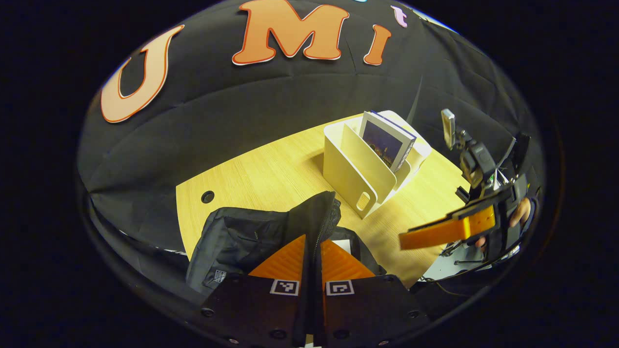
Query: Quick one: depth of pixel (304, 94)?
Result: ~500 millimeters
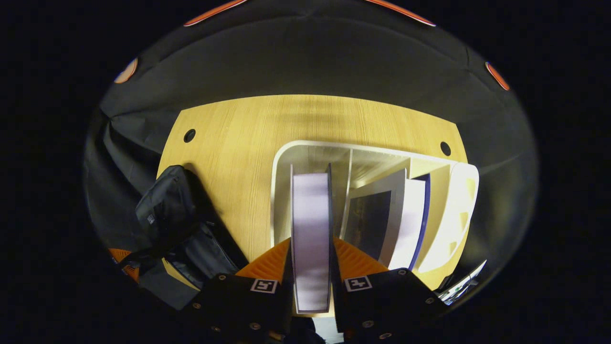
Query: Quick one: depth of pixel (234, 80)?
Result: ~296 millimeters
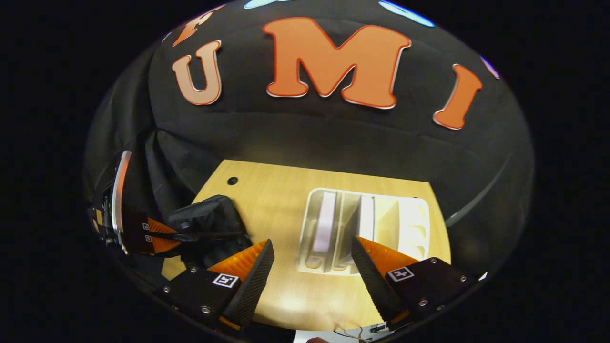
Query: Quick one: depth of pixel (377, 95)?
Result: ~346 millimeters
